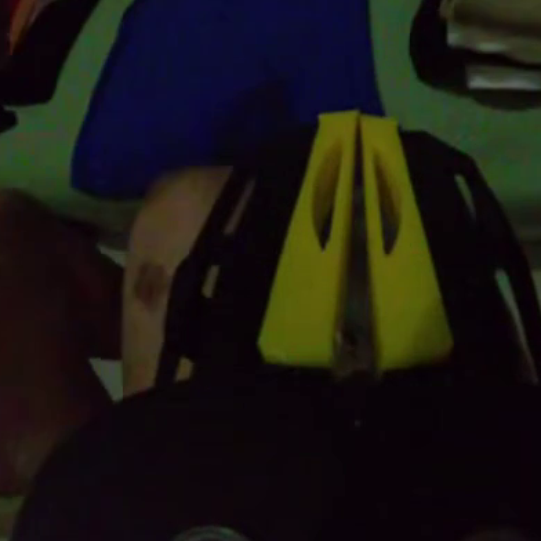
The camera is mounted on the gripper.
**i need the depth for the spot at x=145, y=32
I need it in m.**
Close to 0.687 meters.

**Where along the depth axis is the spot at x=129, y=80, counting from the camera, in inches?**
26.4 inches.

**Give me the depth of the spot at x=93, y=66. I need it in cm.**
Close to 76.1 centimeters.

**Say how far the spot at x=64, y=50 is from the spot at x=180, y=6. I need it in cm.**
About 37.8 centimeters apart.

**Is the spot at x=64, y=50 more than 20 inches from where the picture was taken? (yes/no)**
yes

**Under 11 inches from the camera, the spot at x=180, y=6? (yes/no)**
no

